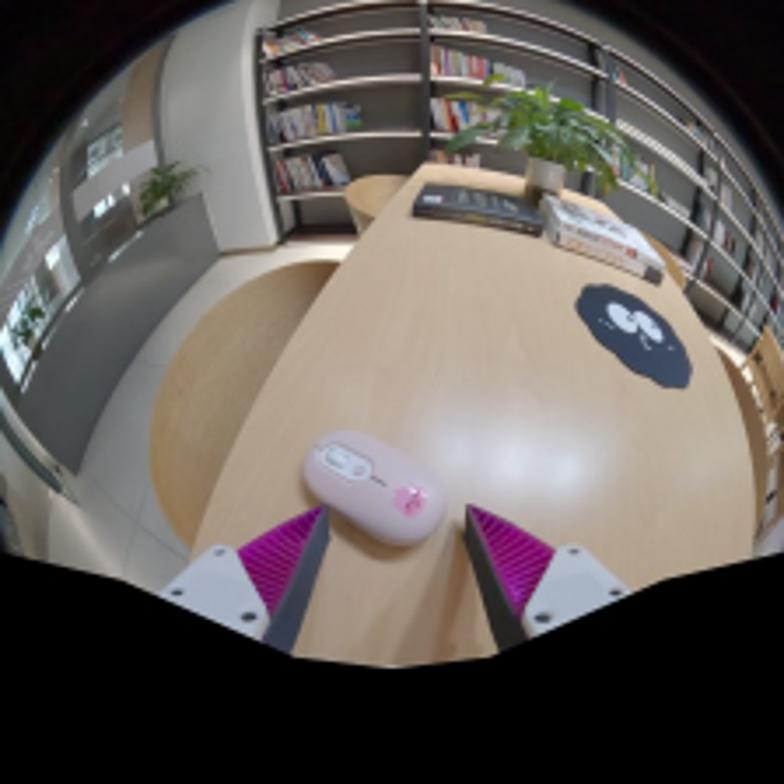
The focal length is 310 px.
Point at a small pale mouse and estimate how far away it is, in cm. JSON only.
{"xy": [397, 498], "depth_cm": 17.7}
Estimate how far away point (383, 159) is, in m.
1.695
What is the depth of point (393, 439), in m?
0.238
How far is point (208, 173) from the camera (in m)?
1.502
